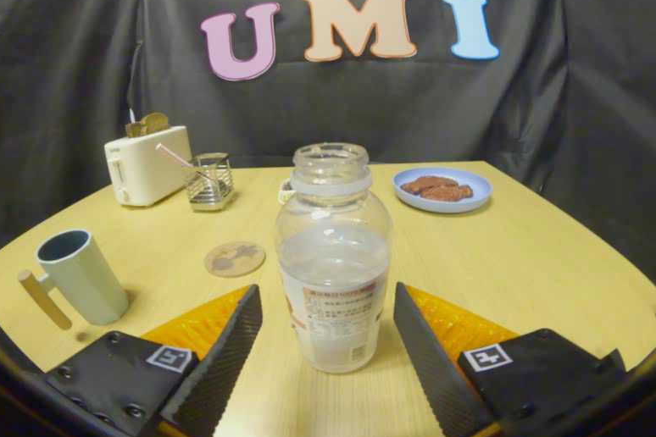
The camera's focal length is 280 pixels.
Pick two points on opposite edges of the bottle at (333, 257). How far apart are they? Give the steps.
Real size ≈ 5.3 cm
Edge pixels: (278, 255), (389, 260)
Size in pixels = √((389 − 278)² + (260 − 255)²) = 111 px
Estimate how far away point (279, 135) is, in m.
0.853
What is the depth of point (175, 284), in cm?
26.4
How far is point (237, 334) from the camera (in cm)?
9.5
